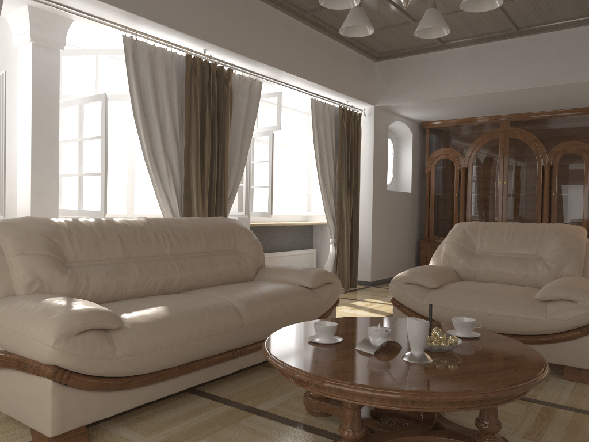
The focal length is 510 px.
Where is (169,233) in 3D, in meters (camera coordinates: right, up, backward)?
(-0.77, -0.08, -3.16)

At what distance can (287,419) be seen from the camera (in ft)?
7.66

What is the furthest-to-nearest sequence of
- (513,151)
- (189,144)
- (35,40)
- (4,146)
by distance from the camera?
(513,151) > (189,144) > (35,40) > (4,146)

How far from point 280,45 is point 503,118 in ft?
11.8

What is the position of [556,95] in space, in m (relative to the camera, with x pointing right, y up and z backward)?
(2.93, 1.41, -5.71)

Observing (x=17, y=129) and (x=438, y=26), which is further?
(x=17, y=129)

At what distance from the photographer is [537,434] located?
223cm

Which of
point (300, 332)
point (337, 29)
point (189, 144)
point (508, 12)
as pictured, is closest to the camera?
point (300, 332)

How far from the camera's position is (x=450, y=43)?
578 cm

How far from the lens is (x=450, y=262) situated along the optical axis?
390cm

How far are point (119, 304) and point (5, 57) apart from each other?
2.34 m

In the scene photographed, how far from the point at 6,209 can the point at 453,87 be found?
15.5 feet

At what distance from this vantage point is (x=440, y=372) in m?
1.82

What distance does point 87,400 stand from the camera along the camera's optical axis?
2047mm

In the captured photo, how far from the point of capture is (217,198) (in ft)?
14.5

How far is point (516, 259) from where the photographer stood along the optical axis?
143 inches

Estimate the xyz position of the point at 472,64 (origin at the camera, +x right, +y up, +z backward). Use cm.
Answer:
(201, 177, -576)

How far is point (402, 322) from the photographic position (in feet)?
8.61

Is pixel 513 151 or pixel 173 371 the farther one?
pixel 513 151

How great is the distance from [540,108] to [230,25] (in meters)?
4.22

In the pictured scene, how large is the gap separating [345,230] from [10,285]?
4155 millimetres

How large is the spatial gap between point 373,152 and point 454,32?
169cm

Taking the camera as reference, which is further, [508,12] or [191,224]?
[508,12]
